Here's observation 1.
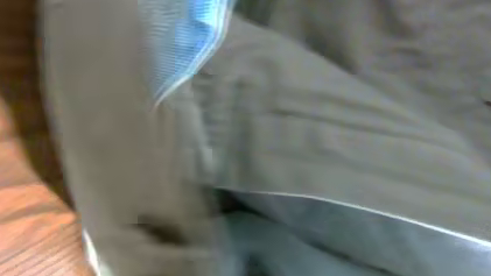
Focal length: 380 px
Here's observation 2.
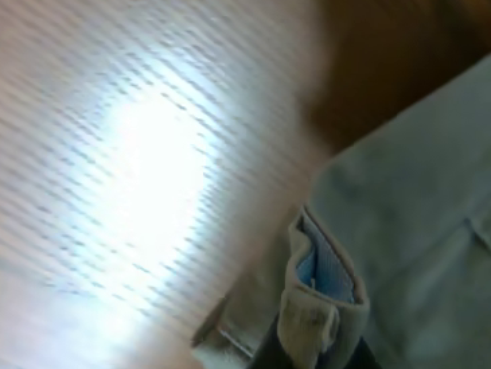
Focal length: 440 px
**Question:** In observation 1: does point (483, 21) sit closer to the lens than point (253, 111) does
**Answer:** No

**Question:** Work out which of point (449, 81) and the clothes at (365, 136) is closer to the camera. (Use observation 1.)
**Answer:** The clothes at (365, 136)

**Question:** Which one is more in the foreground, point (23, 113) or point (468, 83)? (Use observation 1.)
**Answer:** Point (23, 113)

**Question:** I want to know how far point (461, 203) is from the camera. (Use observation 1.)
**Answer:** 152mm

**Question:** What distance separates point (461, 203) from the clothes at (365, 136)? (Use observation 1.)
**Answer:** 44mm

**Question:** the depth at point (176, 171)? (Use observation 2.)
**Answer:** 176mm

